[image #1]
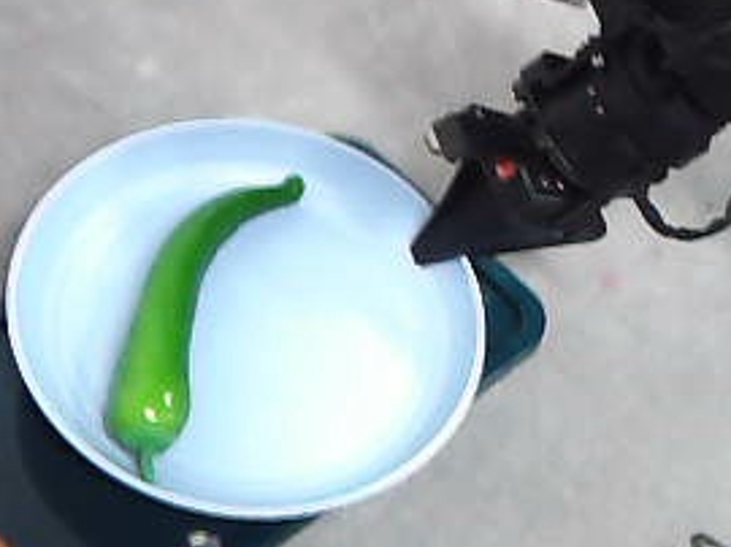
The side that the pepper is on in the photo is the left.
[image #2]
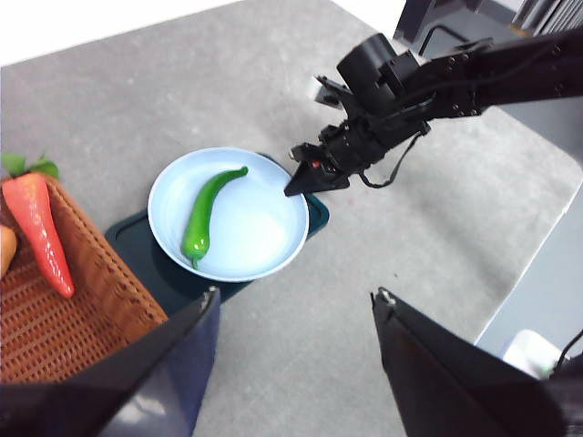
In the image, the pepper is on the left.
